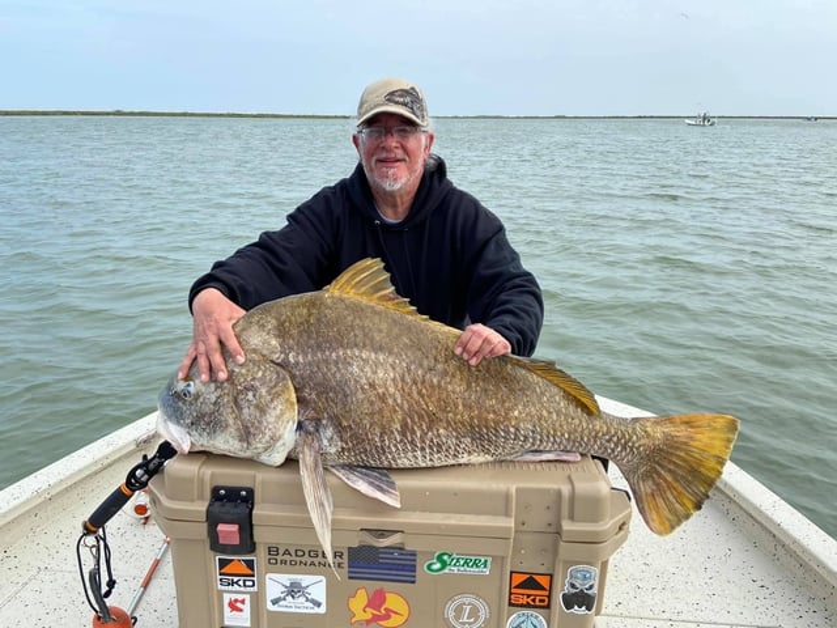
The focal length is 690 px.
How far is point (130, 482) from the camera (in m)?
2.207
